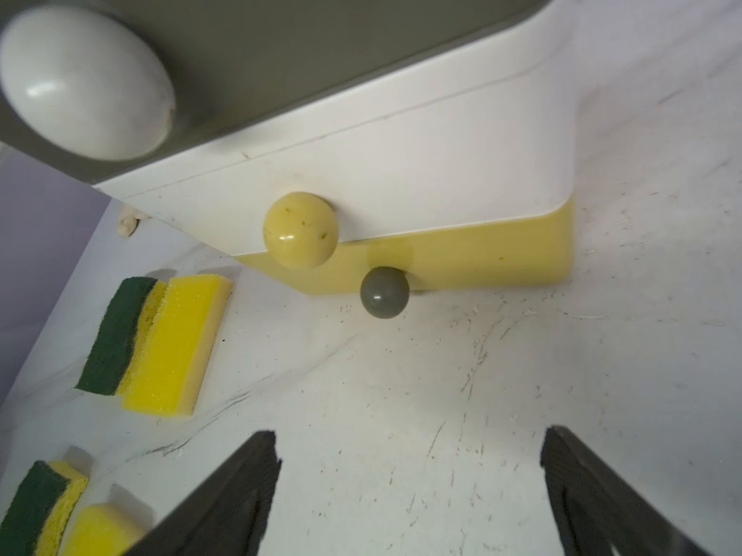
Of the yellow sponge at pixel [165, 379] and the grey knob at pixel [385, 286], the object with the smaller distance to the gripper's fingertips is the grey knob.
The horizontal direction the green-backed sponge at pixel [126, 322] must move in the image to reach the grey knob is right.
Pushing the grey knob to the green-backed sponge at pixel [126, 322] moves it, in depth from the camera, farther
